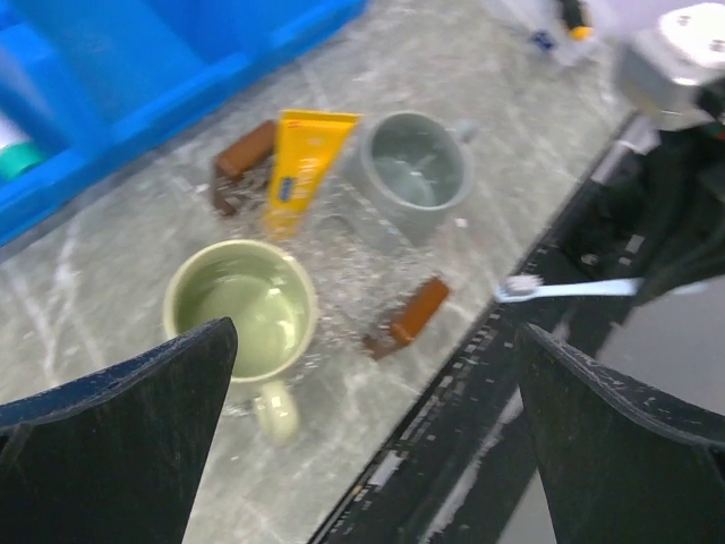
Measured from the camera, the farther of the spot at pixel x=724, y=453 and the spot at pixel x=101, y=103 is the spot at pixel x=101, y=103.
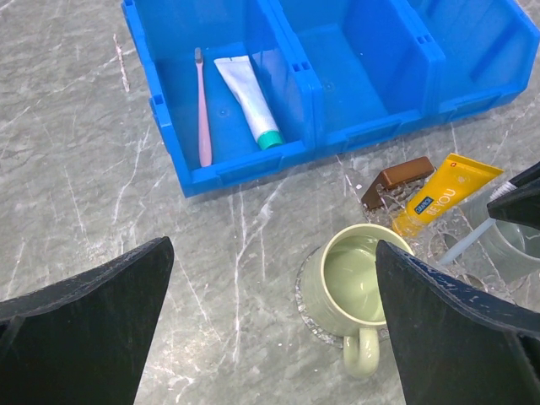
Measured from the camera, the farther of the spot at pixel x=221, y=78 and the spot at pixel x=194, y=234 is the spot at pixel x=221, y=78.
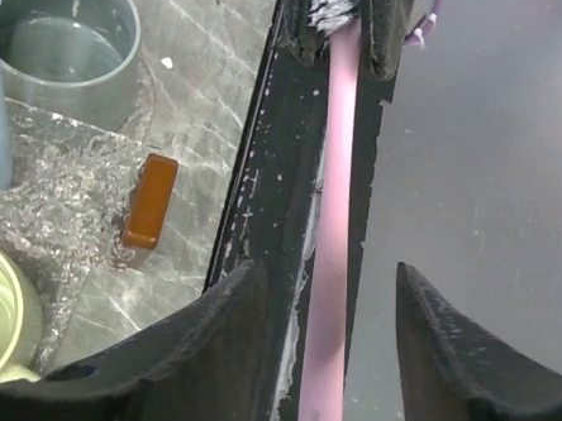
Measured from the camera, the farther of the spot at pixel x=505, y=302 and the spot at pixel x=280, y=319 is the spot at pixel x=505, y=302.
